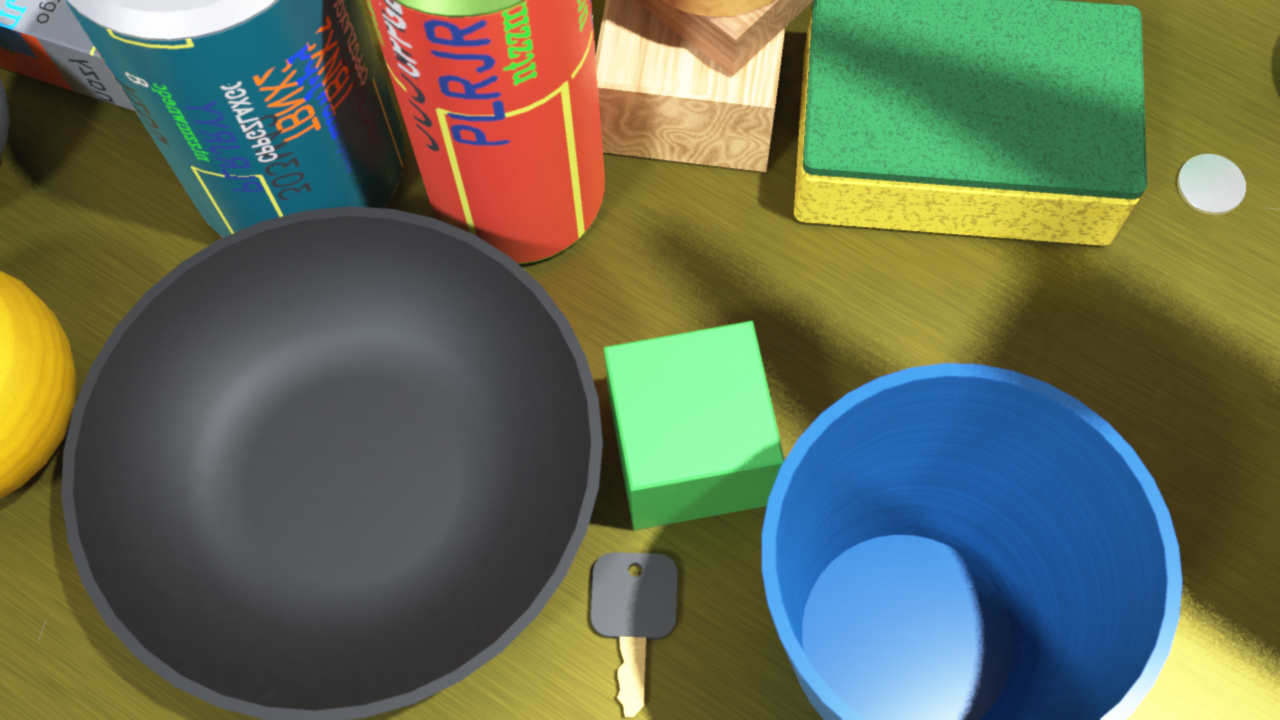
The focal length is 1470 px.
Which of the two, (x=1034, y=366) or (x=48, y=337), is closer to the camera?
(x=48, y=337)

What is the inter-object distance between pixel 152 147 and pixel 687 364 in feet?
0.626

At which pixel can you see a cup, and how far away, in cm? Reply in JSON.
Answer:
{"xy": [969, 554], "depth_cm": 39.9}

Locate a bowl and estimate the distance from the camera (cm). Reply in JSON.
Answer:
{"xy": [331, 464], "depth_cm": 41.4}

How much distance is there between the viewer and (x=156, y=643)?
0.372m

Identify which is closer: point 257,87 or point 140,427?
point 257,87

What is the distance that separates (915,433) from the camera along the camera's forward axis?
0.350m

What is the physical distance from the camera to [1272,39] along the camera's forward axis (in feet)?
1.525

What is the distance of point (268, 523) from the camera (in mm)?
407

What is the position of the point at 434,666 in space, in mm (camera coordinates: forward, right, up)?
(373, -52, -78)

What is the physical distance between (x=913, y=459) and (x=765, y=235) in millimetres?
105

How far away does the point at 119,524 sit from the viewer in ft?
1.281

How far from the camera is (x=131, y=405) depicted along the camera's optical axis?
0.402 metres

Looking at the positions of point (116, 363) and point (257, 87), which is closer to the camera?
point (257, 87)

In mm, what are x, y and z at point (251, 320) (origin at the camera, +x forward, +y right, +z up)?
(419, -111, 11)

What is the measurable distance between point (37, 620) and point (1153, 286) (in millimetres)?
331

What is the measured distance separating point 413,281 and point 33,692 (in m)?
0.151

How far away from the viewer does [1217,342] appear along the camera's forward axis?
1.402 feet

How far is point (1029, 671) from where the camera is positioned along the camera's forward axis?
0.374 metres
